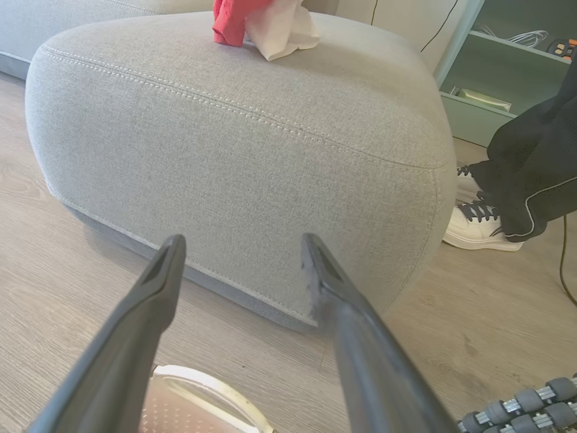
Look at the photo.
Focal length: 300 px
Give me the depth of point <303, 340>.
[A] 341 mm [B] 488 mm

[B]

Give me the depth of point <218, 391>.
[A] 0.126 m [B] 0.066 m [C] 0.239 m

[C]

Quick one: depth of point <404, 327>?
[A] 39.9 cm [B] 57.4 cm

[B]

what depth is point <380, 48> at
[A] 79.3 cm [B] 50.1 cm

[B]

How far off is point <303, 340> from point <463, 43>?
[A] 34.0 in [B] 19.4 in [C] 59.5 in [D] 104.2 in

[C]

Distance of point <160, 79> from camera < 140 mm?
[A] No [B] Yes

[A]

